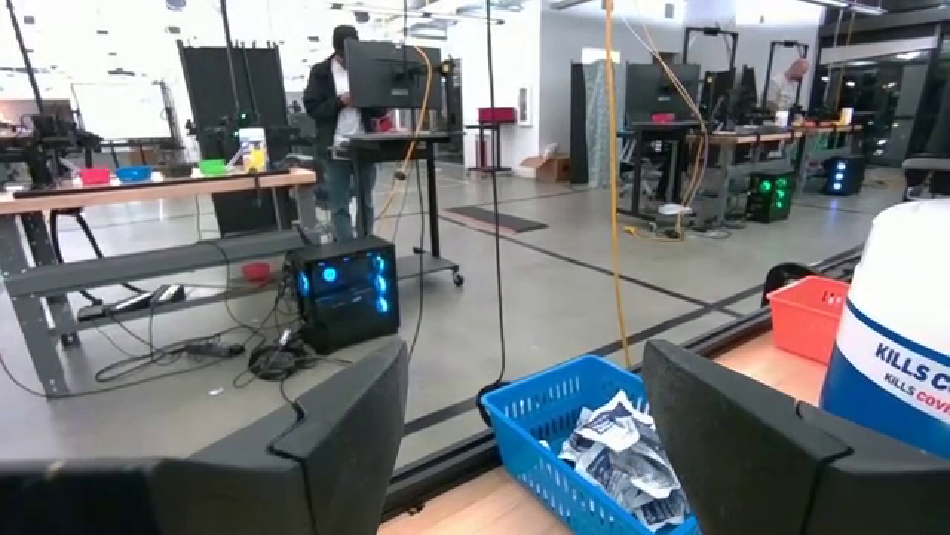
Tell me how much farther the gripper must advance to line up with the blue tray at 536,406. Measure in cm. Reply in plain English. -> In the gripper's forward direction, the gap from the tips to the blue tray at 536,406 measures 20.4 centimetres.
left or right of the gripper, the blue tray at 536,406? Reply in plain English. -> Aligning the TCP with the blue tray at 536,406 requires a shift to the right.
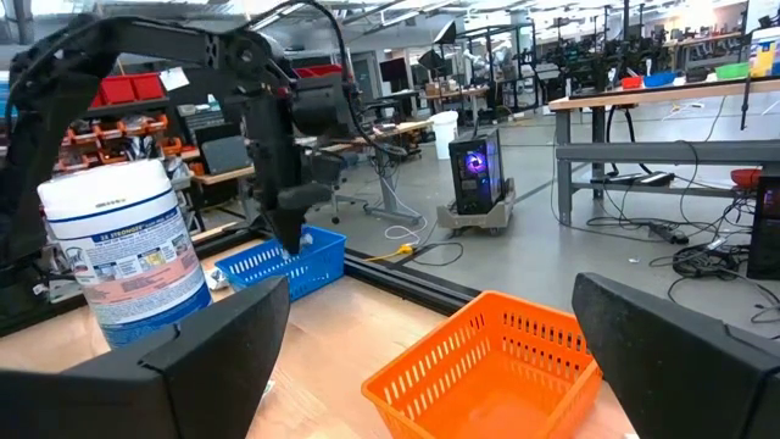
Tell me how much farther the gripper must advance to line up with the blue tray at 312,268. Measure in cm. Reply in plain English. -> In the gripper's forward direction, the gap from the tips to the blue tray at 312,268 measures 37.0 centimetres.
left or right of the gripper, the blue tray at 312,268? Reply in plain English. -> Aligning the TCP with the blue tray at 312,268 requires a shift to the left.
